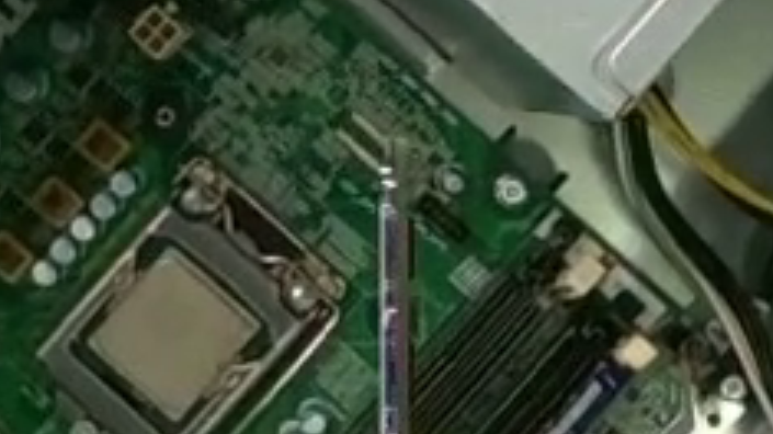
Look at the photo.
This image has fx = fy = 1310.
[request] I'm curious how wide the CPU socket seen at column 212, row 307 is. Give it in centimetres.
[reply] Somewhere near 6.5 centimetres.
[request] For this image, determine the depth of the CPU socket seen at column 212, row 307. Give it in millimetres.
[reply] It's about 319 millimetres away.
